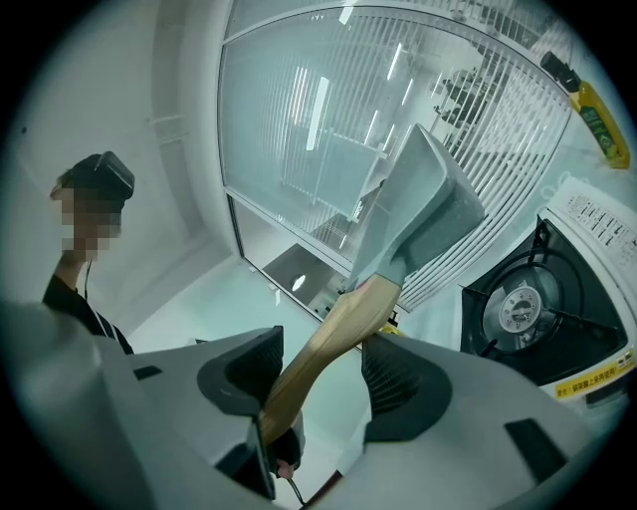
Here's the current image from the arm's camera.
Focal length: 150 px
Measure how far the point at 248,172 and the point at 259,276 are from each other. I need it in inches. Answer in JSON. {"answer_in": 45.1}
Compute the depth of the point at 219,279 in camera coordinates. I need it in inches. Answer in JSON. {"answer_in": 60.4}
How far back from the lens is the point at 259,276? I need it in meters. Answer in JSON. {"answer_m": 1.653}
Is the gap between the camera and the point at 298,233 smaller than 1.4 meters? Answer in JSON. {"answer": true}
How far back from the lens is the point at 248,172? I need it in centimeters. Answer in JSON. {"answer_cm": 84.3}
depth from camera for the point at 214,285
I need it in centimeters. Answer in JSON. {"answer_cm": 147.9}
